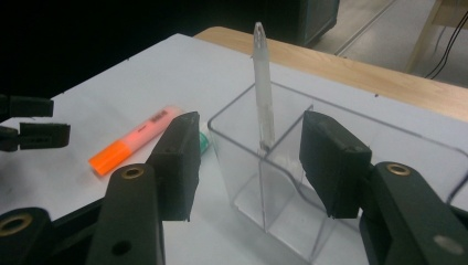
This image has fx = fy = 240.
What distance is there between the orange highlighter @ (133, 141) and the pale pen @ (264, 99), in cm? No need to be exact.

Straight line: 17 centimetres.

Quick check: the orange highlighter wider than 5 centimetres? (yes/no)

No.

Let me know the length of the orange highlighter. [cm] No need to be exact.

Roughly 12 centimetres.

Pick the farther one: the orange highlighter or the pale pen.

The orange highlighter is the more distant one.

